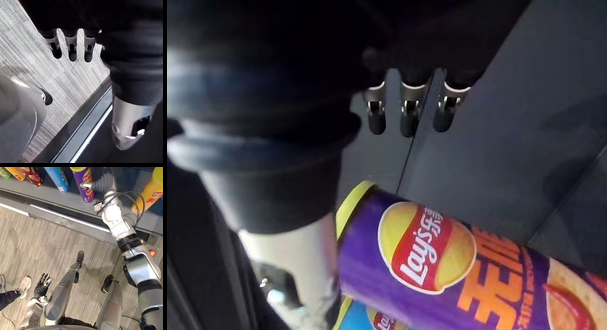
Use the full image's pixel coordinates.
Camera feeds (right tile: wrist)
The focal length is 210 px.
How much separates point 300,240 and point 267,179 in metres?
0.024

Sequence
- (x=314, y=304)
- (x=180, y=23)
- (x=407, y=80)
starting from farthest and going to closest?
(x=407, y=80)
(x=314, y=304)
(x=180, y=23)

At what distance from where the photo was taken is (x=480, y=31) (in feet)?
0.213

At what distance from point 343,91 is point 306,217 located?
3.6 centimetres

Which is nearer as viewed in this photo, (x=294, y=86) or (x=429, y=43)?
(x=294, y=86)

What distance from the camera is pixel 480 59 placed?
7.7 cm

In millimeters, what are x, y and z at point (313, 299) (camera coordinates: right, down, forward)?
(-26, 47, 74)

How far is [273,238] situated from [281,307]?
0.031 metres

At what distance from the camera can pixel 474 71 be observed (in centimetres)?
8.4

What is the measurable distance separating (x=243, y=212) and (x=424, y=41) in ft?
0.224

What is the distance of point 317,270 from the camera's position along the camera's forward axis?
0.230 feet

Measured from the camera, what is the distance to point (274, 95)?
0.042 metres

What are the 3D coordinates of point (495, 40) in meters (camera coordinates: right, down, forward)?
(0.034, -0.039, 0.070)

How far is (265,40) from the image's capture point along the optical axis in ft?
0.124

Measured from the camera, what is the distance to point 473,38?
0.067 meters

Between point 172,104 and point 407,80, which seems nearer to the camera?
point 172,104

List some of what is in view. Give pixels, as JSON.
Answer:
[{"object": "purple can", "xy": [457, 270]}]

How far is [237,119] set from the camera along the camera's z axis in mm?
42
